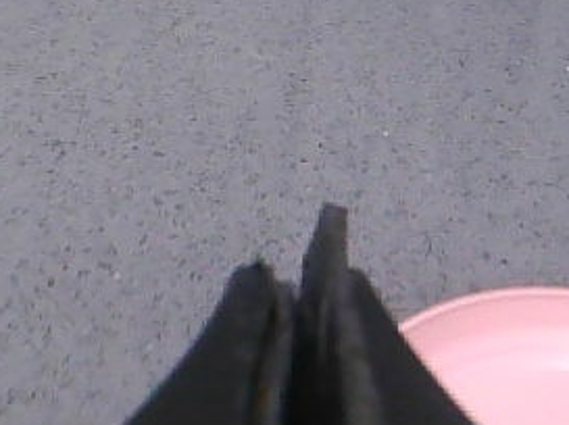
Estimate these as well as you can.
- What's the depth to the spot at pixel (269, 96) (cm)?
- Its depth is about 55.5 cm.
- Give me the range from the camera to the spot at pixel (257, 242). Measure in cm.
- The spot at pixel (257, 242) sits about 46.3 cm away.
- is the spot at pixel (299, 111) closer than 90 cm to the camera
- Yes.
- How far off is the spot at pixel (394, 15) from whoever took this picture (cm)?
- The spot at pixel (394, 15) sits about 63.5 cm away.
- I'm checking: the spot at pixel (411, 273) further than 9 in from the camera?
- Yes.
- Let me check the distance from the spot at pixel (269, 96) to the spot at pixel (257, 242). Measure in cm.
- roughly 12.0 cm
